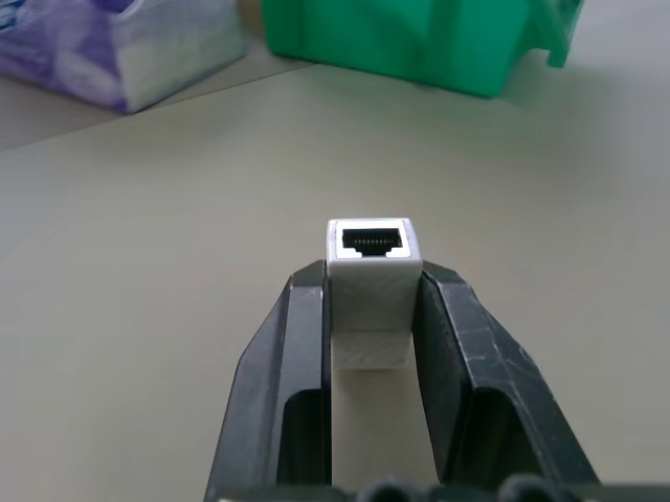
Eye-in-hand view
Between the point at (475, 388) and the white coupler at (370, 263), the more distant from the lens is the white coupler at (370, 263).
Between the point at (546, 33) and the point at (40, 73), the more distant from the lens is the point at (40, 73).
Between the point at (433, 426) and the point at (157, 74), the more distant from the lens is the point at (157, 74).
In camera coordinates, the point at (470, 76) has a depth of 21.1 cm.
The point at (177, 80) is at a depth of 21.2 cm.
